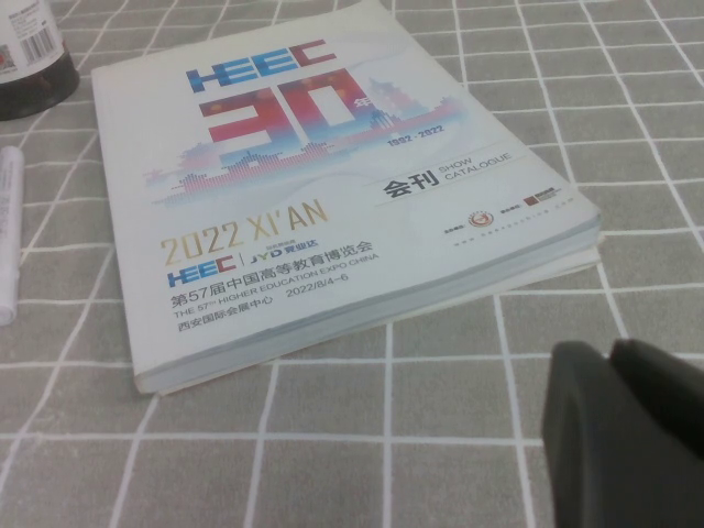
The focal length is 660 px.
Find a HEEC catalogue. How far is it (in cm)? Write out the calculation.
Pixel: (320, 165)
Opposite edges: (114, 236), (498, 121)
Span in the image = √((498 − 114)² + (236 − 121)²) = 401 px
Actual span ≈ 21.4 cm
Depth = focal length × actual span ÷ span in the image = 660 × 21.4 ÷ 401 = 35.2 cm
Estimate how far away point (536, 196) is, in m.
0.322
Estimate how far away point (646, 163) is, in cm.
36.5
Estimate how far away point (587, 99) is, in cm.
41.8
